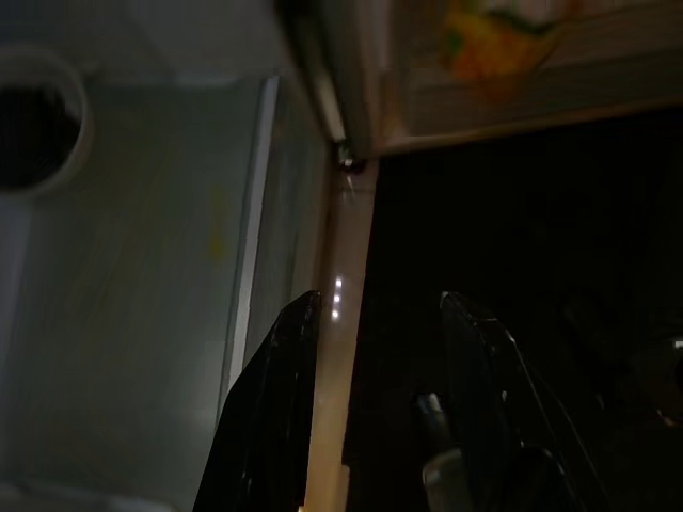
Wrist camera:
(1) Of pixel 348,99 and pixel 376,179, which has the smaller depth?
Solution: pixel 348,99
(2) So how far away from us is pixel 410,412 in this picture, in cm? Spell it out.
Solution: seventy centimetres
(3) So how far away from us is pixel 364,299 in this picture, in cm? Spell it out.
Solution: seventy-four centimetres
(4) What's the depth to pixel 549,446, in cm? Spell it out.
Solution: seven centimetres
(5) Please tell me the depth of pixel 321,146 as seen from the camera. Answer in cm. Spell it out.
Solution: sixty-six centimetres
